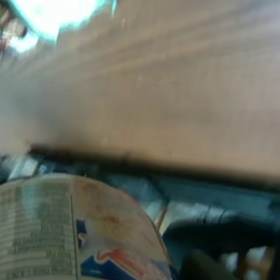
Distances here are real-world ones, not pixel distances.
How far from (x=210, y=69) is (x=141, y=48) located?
0.053 meters

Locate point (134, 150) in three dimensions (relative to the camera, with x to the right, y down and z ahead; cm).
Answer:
(-0.9, 1.3, 44.1)

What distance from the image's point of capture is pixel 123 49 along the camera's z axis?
29.1 centimetres

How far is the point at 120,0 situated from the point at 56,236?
0.210 meters

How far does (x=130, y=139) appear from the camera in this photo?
42.0cm

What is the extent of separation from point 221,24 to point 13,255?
208 mm

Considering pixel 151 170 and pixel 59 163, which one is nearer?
pixel 151 170

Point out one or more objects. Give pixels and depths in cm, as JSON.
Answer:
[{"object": "bottle", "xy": [48, 260], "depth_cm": 6.5}]

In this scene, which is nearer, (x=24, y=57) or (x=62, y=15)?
(x=62, y=15)

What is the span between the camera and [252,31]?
0.234 metres

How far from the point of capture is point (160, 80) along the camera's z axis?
1.008 feet

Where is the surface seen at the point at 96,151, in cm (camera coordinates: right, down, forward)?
(-6.1, 1.6, 49.3)

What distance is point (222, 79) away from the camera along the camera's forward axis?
0.919 ft

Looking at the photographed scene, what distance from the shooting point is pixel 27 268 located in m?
0.063

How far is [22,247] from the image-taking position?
0.067 m

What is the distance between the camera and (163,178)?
0.438 metres

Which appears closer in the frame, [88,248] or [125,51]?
[88,248]

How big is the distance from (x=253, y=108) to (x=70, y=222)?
0.245 m
